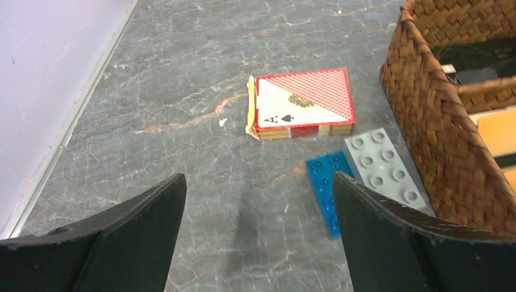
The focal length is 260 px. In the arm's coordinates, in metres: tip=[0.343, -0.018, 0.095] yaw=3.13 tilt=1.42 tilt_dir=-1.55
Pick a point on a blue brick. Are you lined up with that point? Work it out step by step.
Blue brick: at (323, 165)
Spot straight below the gripper: (276, 219)
Gap right in the picture ≈ 0.043 m
Gap up in the picture ≈ 0.034 m
Picture right, in the arm's axes = (cos(yaw), sin(yaw)) = (cos(3.13), sin(3.13)) = (-1.000, 0.012)
Picture up, in the arm's axes = (-sin(yaw), cos(yaw)) = (-0.012, -1.000)
Move = gap right × picture right + gap up × picture up = 0.043 × (-1.000, 0.012) + 0.034 × (-0.012, -1.000) = (-0.043, -0.033) m
Goal = tip + move = (0.343, -0.018) + (-0.043, -0.033) = (0.300, -0.051) m
Length of the move = √((-0.043)² + (-0.033)²) = 0.054 m
Lined up (within 0.02 m)? 0.054 ≥ 0.02, so no
